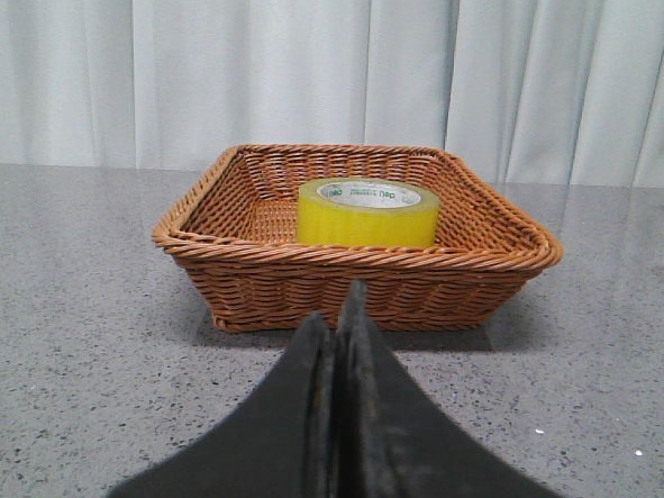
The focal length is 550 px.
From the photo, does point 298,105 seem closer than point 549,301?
No

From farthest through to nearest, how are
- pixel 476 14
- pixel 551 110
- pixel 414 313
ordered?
pixel 551 110
pixel 476 14
pixel 414 313

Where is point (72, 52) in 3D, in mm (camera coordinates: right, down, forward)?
(-339, -258, 726)

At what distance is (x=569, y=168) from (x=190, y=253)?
671 millimetres

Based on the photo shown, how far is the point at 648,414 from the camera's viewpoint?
28.5 centimetres

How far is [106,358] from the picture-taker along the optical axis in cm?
31.9

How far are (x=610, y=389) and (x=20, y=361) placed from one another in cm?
32.6

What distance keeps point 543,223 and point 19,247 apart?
0.518 m

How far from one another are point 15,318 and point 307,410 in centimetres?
34.7

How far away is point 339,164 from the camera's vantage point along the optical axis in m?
0.612

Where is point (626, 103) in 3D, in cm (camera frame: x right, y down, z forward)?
(41.0, -20.2, 76.0)

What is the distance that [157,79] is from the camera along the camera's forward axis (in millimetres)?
738

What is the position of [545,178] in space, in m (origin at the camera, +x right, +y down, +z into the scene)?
(0.314, -0.104, 0.806)

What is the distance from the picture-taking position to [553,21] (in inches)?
28.42

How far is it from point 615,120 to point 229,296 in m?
0.672

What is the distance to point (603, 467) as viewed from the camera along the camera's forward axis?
0.813 feet

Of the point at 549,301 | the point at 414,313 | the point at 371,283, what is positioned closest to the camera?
the point at 371,283

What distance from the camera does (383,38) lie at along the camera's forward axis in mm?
720

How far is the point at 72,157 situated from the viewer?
0.779 metres

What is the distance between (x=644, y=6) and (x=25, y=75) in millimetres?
824

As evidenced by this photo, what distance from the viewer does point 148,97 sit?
2.451ft

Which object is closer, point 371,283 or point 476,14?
point 371,283

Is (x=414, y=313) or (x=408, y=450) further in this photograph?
(x=414, y=313)
